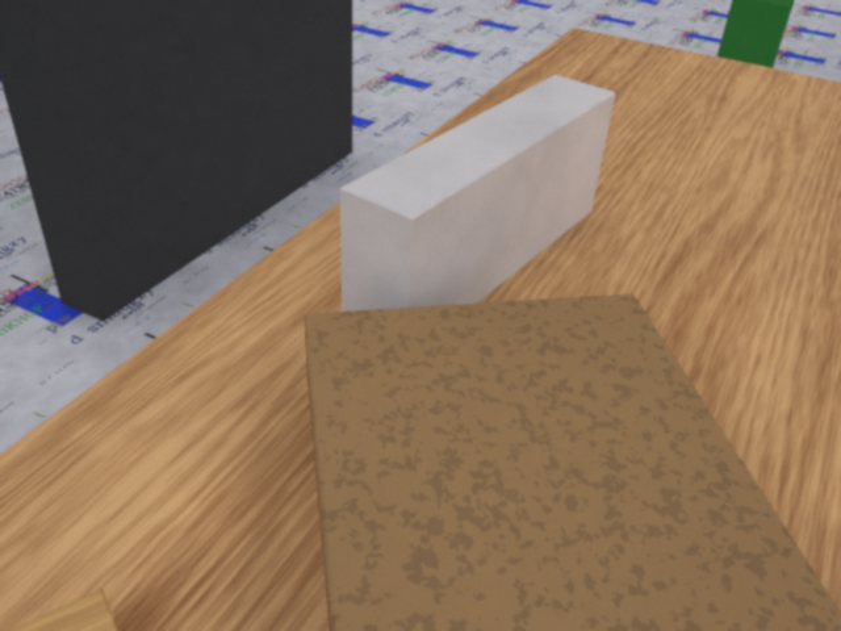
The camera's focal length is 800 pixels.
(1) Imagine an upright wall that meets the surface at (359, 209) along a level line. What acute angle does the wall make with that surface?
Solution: 0 degrees
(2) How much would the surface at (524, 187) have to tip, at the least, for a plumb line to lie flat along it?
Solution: 0 degrees
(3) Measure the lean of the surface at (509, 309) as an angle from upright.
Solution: 90 degrees
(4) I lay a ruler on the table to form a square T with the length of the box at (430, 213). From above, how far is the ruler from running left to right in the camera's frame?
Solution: 35 degrees
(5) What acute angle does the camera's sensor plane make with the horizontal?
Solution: 53 degrees
